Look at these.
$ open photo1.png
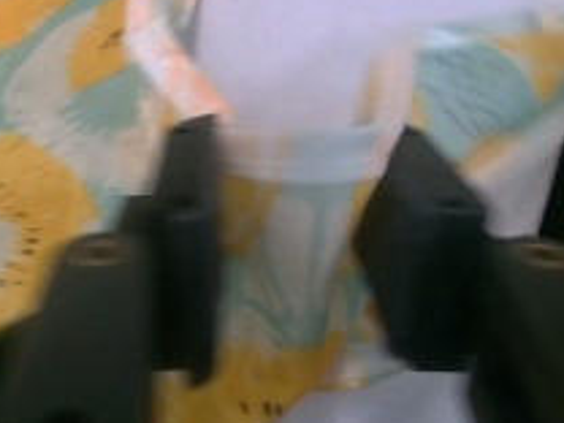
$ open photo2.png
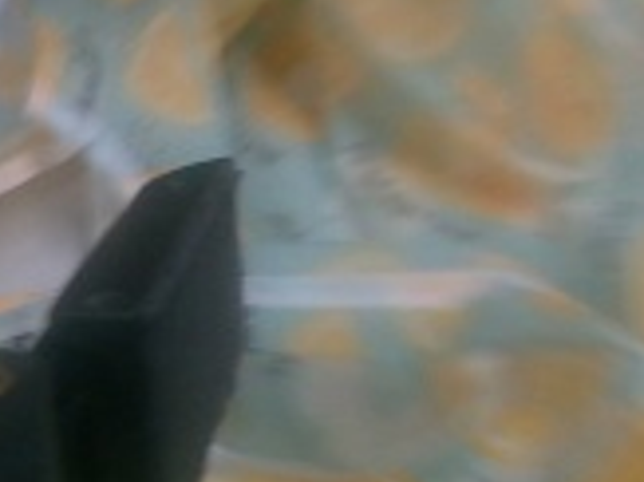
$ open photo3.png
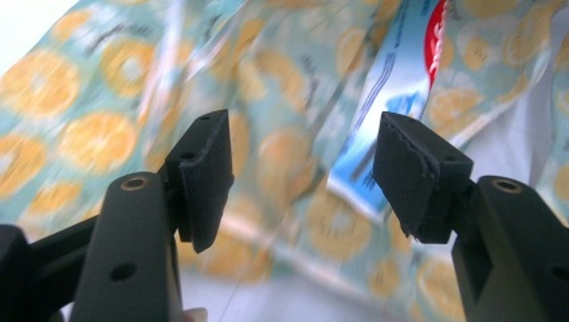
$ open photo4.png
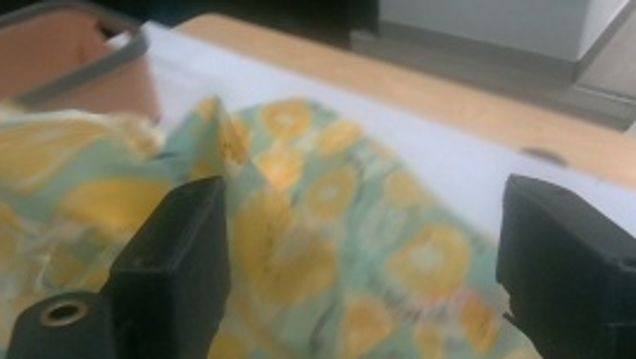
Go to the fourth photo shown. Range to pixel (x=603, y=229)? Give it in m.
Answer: approximately 0.079 metres
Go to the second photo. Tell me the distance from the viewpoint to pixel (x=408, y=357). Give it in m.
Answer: approximately 0.211 metres
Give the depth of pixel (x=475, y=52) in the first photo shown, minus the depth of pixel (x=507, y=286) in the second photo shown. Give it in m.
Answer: -0.093 metres
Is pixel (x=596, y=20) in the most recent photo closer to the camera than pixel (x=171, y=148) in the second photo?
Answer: no
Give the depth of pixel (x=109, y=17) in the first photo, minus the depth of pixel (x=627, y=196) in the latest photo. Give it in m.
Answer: -0.248 metres
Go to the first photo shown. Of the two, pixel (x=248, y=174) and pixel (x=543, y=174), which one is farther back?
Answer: pixel (x=543, y=174)
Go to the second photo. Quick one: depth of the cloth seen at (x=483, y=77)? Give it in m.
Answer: approximately 0.253 metres
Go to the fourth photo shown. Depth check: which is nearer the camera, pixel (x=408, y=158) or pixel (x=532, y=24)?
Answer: pixel (x=408, y=158)
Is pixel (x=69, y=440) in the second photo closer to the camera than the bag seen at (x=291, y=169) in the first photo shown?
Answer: yes
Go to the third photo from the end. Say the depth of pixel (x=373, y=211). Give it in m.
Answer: approximately 0.239 metres
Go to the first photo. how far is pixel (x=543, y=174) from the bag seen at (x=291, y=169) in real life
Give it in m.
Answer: approximately 0.057 metres
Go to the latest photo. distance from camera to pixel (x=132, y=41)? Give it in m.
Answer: approximately 0.440 metres
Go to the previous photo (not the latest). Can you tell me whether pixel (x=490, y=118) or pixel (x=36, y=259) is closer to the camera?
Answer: pixel (x=36, y=259)
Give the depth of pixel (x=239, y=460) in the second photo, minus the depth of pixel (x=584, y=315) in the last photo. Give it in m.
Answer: 0.130 metres
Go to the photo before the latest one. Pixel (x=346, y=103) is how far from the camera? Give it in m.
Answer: approximately 0.224 metres
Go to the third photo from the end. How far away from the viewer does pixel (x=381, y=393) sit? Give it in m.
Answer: approximately 0.209 metres
